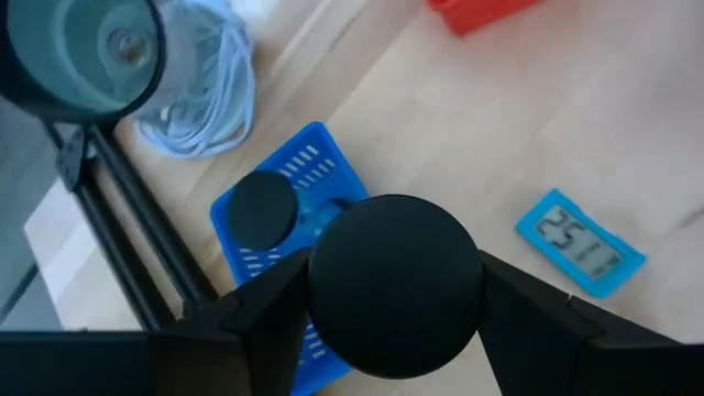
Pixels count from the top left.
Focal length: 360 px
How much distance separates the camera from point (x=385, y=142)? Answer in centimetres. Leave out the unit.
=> 28.8
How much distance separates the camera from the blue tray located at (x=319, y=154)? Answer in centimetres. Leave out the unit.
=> 27.3
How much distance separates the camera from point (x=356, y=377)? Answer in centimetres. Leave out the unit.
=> 26.5
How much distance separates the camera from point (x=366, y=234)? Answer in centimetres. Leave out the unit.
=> 9.0
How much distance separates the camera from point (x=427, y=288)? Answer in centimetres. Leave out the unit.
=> 8.6
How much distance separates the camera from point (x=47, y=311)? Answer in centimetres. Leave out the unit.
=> 182.6
